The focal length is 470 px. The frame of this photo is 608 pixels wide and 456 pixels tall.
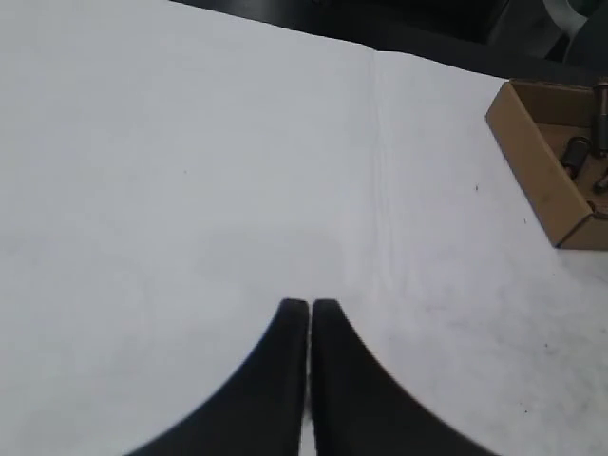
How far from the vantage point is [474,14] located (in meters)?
2.147

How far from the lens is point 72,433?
206mm

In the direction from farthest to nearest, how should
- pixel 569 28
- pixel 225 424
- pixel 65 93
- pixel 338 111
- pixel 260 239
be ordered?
pixel 569 28, pixel 338 111, pixel 65 93, pixel 260 239, pixel 225 424

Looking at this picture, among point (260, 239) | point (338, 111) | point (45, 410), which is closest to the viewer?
point (45, 410)

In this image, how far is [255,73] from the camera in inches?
16.16

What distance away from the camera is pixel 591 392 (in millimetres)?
277

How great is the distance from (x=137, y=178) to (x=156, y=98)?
8.5 centimetres

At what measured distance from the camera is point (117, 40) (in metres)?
0.398

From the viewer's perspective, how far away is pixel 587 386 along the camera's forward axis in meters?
0.279

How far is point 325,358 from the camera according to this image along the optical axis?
0.288 feet

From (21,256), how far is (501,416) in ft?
0.891

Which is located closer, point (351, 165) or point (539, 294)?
point (539, 294)

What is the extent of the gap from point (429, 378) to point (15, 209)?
0.253 meters

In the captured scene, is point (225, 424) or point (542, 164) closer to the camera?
point (225, 424)

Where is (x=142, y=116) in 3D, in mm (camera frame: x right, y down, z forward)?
(-119, -67, 345)

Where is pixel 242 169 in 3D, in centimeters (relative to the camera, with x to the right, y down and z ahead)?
(-4.4, -2.7, 33.2)

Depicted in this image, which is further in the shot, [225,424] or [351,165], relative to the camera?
[351,165]

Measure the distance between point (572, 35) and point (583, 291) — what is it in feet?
3.515

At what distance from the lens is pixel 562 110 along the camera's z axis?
1.485 ft

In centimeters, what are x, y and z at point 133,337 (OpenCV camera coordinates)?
(-8.7, 6.6, 23.9)

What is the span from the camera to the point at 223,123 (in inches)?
14.15

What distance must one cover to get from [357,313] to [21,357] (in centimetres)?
17.3

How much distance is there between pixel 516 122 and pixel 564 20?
983 millimetres
